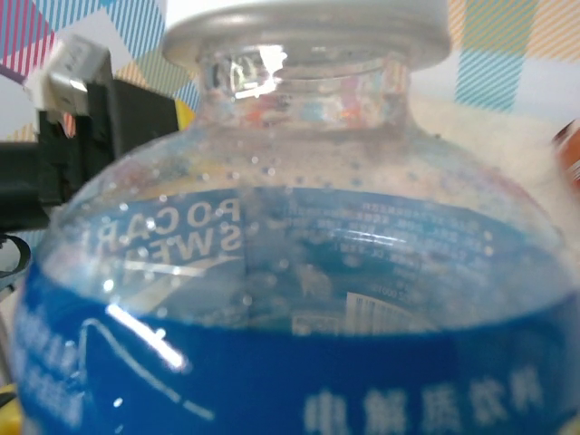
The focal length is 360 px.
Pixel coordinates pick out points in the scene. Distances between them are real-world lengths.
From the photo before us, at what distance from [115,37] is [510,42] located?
1.976 ft

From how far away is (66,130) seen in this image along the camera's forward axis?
20.0 centimetres

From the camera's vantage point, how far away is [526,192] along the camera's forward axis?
425 millimetres

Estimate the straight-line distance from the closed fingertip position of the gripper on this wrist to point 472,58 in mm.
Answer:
585

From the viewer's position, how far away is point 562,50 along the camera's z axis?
17.63 inches

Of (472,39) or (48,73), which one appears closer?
(48,73)

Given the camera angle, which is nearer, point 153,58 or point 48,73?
point 48,73

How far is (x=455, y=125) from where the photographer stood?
21.16 inches

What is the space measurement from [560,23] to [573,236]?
10.48 inches

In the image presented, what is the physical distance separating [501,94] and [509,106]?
0.022 meters

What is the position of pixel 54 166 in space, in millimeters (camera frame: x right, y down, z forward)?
(-122, -28, 187)

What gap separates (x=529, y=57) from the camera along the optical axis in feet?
1.563

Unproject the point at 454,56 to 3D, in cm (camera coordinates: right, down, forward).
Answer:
(26.0, -25.0, 54.4)

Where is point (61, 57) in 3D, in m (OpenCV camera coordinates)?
(-0.143, -0.103, 0.225)

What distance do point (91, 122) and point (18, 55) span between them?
18.38 inches

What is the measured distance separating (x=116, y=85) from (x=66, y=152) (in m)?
0.046

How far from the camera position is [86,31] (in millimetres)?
556

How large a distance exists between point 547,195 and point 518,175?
0.142ft

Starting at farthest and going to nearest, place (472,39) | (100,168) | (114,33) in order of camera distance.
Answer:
(114,33) > (472,39) > (100,168)

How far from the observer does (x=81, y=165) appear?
18.7 centimetres

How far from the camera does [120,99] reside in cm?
18.1

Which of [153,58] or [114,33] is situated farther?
[153,58]

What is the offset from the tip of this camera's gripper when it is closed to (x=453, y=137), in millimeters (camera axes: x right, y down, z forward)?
(246, -155, 429)

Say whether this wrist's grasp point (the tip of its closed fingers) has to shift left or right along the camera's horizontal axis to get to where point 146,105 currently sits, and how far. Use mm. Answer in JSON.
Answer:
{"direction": "left", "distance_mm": 75}

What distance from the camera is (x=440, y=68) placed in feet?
1.875

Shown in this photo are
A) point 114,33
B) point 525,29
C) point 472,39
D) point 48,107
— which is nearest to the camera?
point 48,107
